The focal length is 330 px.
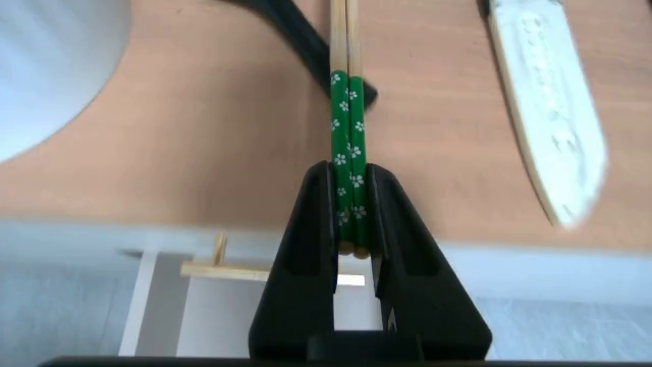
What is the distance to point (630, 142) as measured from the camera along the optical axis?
0.192 m

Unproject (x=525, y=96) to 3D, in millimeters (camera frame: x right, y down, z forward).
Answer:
(113, -48, 186)

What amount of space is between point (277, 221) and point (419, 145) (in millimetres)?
85

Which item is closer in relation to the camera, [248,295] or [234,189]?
[234,189]

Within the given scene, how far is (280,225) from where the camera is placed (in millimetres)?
157

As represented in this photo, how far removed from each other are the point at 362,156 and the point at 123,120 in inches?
4.86

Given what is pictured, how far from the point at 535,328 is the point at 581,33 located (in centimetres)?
84.8

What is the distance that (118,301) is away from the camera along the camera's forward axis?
2.710 feet

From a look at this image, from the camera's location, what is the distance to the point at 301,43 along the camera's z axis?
0.624 feet

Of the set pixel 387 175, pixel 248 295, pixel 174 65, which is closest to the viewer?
pixel 387 175

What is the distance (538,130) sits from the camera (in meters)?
0.179

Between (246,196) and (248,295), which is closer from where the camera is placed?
(246,196)

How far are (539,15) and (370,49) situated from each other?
0.383 feet

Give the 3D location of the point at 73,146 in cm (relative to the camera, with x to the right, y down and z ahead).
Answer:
(-12.3, -1.7, 16.3)

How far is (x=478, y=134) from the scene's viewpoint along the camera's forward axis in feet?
0.604

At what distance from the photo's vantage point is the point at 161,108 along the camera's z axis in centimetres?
17.5

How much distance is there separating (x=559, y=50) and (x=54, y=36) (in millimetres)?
273

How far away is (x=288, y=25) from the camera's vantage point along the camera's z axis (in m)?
0.192

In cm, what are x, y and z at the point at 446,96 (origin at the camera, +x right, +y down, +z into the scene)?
(7.1, -4.9, 19.3)

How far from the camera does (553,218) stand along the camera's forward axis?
0.541 feet

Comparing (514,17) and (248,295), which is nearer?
(514,17)

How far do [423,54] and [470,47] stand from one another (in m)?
0.032

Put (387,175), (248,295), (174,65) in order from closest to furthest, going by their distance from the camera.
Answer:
1. (387,175)
2. (174,65)
3. (248,295)
